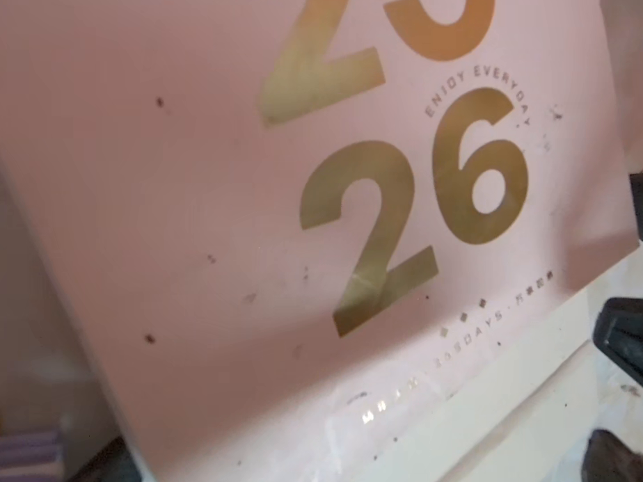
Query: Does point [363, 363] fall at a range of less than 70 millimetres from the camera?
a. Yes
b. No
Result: b. No
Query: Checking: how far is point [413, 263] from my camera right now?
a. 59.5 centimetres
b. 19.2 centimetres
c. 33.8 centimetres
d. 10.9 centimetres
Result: d. 10.9 centimetres
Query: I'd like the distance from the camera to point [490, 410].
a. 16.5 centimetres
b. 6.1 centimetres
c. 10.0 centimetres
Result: a. 16.5 centimetres
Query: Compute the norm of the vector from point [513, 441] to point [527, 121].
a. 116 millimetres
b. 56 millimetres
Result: a. 116 millimetres
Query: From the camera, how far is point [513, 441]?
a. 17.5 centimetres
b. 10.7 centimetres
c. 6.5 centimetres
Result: a. 17.5 centimetres
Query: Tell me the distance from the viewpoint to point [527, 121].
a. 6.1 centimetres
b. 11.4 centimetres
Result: b. 11.4 centimetres
